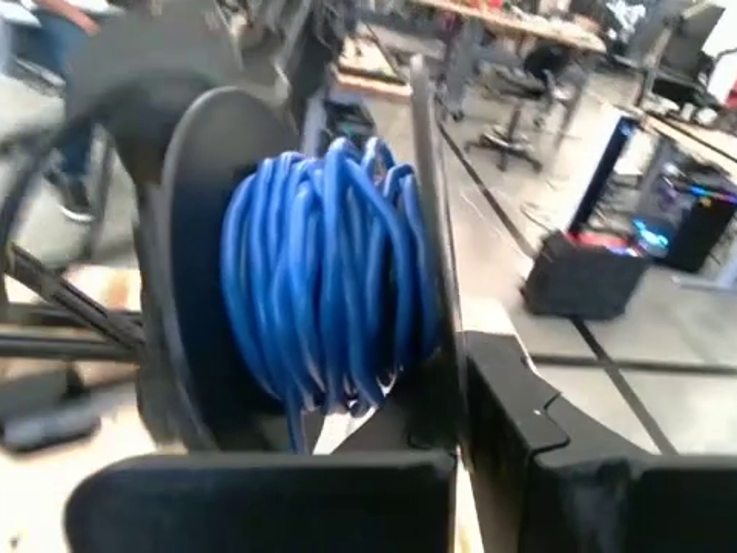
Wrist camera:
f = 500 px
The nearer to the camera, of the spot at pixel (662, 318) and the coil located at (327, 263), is the coil located at (327, 263).
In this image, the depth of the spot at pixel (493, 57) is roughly 4.38 metres.
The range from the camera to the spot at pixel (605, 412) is 1.82 metres.
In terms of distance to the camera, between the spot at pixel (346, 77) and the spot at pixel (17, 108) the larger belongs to the spot at pixel (17, 108).
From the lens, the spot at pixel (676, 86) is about 3.20 metres away.
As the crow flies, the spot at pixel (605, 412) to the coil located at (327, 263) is 2.03 metres.
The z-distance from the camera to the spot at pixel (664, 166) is 3.19 metres.
